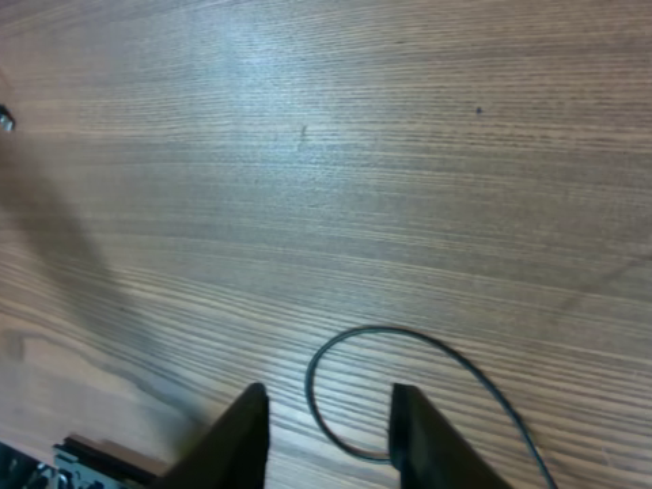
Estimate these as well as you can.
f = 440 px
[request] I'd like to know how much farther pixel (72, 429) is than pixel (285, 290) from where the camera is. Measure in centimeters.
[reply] 17.7 cm
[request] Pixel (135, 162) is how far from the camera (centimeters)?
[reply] 40.2 cm
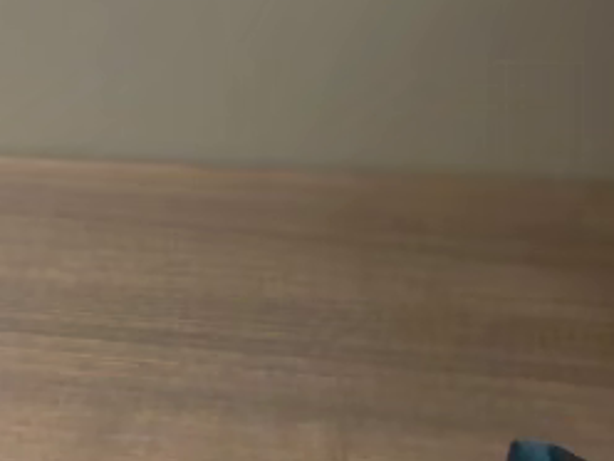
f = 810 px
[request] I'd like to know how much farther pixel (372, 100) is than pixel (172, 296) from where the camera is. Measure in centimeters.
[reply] 16.2 cm
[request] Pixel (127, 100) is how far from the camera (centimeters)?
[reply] 60.0 cm
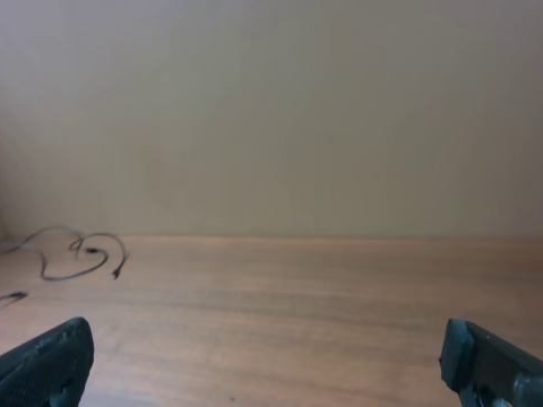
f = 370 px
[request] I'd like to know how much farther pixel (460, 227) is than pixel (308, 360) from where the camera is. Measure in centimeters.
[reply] 18.9 cm
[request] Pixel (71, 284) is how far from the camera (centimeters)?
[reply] 65.7 cm
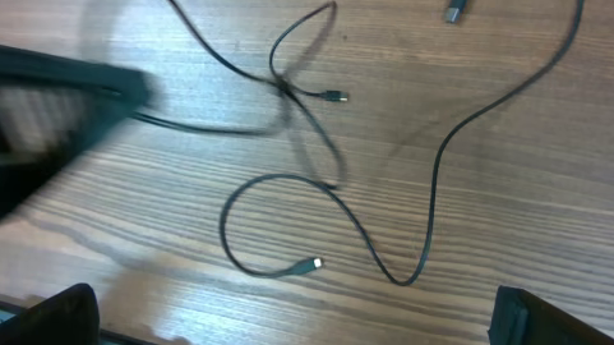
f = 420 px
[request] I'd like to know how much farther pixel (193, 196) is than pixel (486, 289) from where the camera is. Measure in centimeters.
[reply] 7.6 cm
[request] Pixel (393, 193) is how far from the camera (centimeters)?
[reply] 42.3 cm
